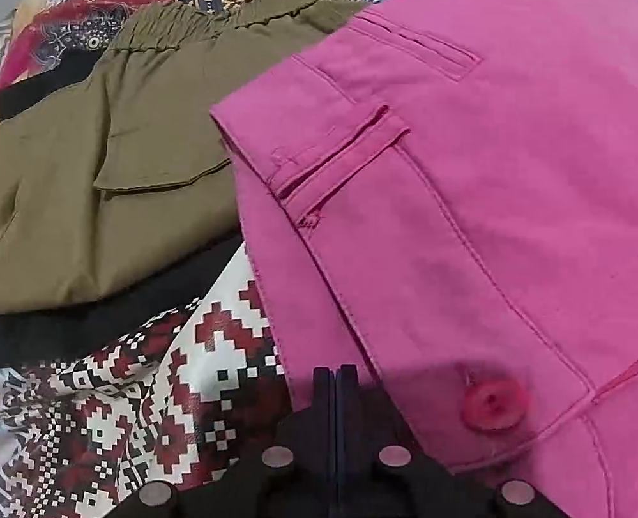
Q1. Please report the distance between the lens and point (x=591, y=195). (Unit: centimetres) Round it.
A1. 9

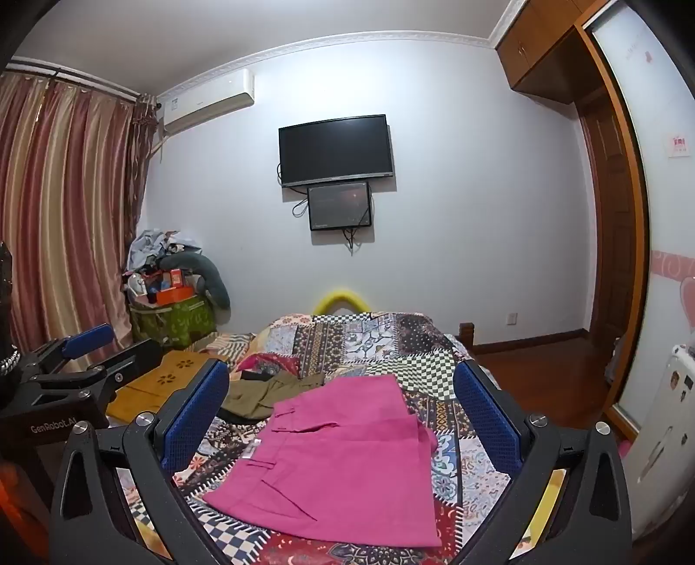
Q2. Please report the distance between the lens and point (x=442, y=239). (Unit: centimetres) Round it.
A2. 166

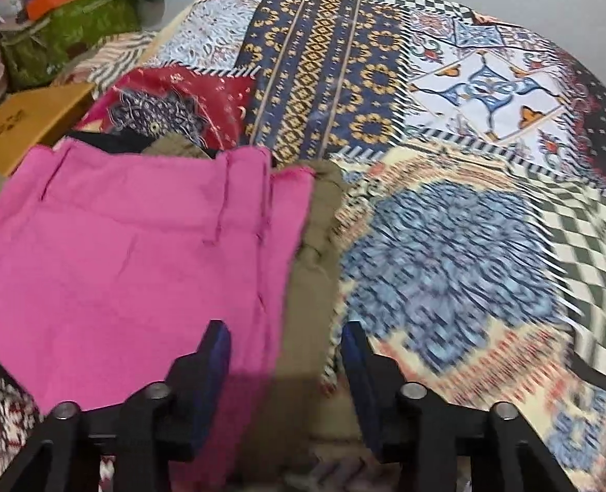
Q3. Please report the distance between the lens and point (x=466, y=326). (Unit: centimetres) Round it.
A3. 12

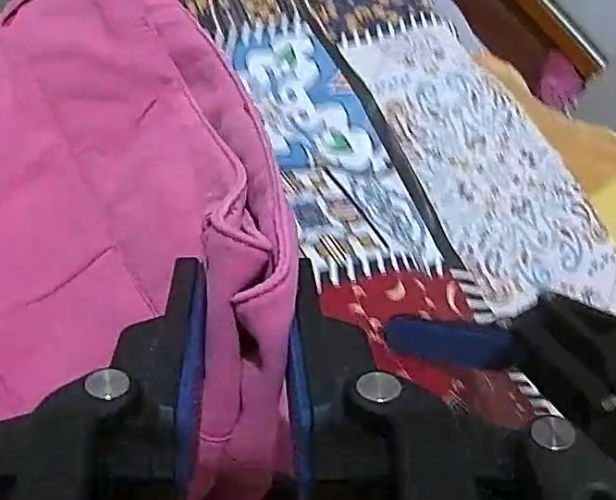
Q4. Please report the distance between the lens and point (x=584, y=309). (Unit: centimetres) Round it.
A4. 22

